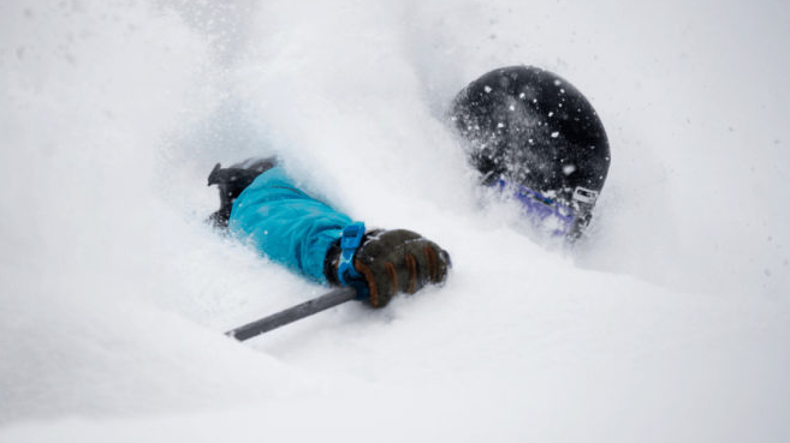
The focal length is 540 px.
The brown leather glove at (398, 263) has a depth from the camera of 696 millimeters.
